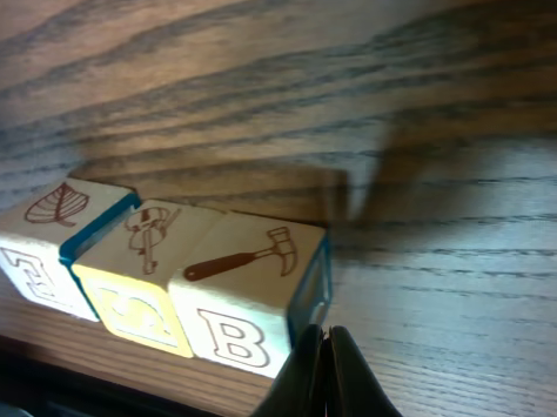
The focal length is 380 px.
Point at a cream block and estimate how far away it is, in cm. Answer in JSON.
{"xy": [47, 230], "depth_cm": 10.2}
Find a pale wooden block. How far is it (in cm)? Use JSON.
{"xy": [125, 268], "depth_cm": 9.5}
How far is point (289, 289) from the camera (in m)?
0.085
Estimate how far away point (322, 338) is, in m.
0.086
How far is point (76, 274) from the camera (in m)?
0.099
